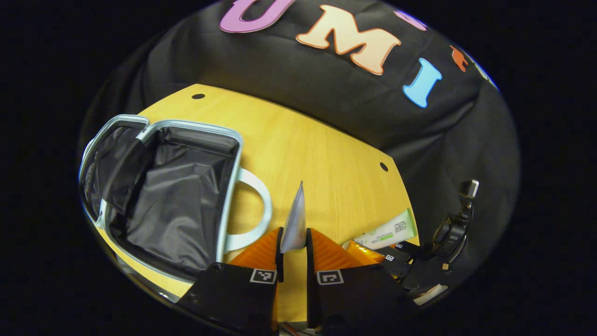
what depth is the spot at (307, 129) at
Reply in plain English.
Its depth is about 51.8 centimeters.
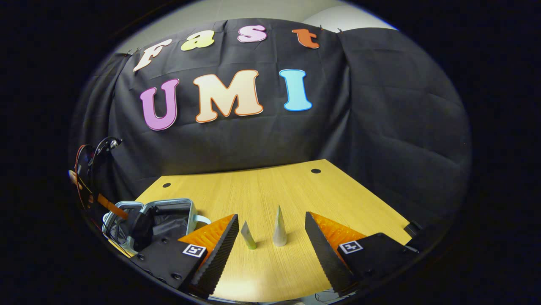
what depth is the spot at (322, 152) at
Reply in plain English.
Its depth is about 85.3 centimeters.
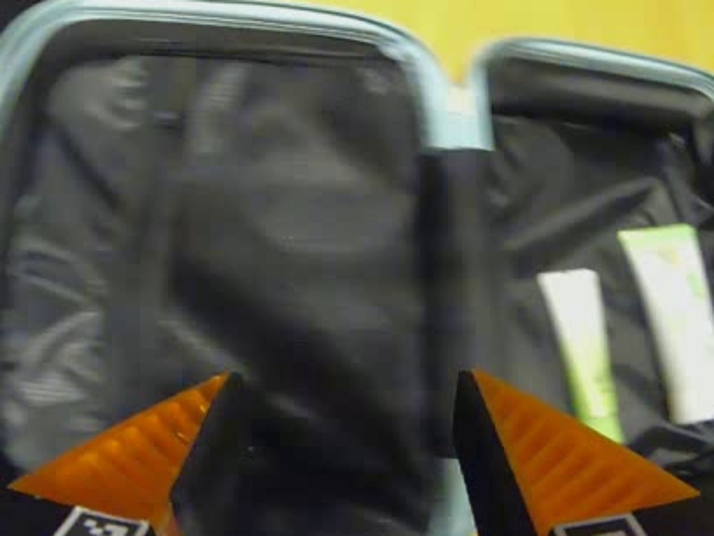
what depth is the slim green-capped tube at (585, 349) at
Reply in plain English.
Its depth is about 29.5 centimeters.
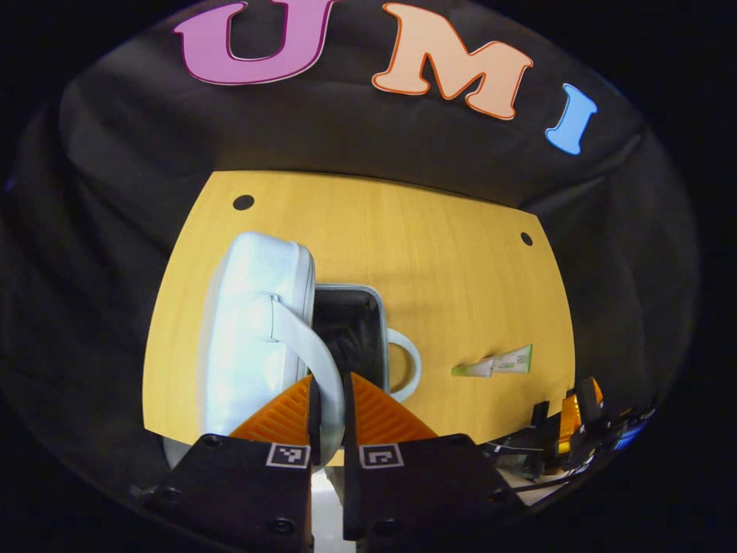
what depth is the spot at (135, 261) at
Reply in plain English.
Its depth is about 59.0 centimeters.
